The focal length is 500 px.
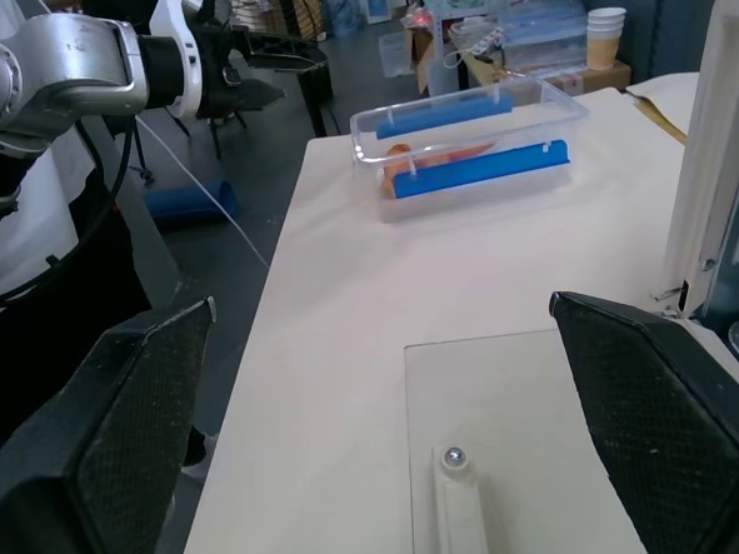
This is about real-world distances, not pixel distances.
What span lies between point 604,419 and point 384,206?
1.309 ft

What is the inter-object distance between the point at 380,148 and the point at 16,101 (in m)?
0.319

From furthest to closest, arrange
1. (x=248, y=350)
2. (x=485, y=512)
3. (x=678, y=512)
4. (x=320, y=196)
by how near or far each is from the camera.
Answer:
(x=320, y=196) > (x=248, y=350) > (x=485, y=512) > (x=678, y=512)

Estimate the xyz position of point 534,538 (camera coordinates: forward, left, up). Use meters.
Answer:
(0.210, -0.070, -0.111)

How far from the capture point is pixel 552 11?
40.79 inches

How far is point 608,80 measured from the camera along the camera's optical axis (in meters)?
0.910

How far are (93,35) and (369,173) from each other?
0.974 ft

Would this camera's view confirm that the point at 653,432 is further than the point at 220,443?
No

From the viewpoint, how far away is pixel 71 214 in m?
0.515

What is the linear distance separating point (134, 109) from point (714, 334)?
36.5 cm

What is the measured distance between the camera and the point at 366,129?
51.5 centimetres

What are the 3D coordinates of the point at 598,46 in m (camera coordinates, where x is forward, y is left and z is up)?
(0.893, -0.420, 0.423)

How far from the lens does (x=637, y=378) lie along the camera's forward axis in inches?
2.89

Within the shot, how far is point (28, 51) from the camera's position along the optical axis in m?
0.278

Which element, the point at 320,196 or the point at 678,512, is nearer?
the point at 678,512

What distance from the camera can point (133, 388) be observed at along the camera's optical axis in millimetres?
66

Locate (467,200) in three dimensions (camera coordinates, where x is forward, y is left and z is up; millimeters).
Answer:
(447, -88, 69)

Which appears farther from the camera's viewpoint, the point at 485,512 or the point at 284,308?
the point at 284,308

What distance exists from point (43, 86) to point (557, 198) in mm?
383

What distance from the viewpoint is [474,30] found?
1.316 m

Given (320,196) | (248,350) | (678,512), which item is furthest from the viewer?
(320,196)

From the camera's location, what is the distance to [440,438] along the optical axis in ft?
0.842

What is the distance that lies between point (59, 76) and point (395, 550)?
0.310m
